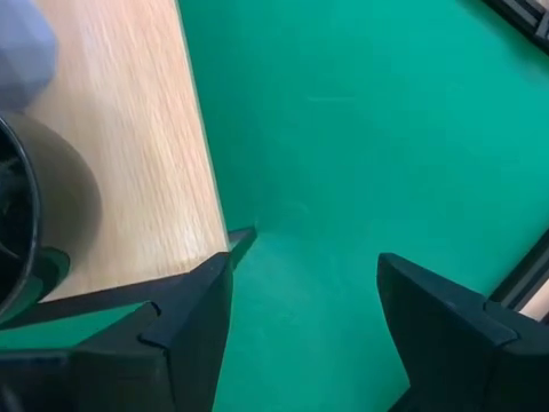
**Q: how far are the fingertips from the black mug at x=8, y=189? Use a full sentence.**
From the fingertips, the distance to the black mug at x=8, y=189 comes to 0.212 meters.

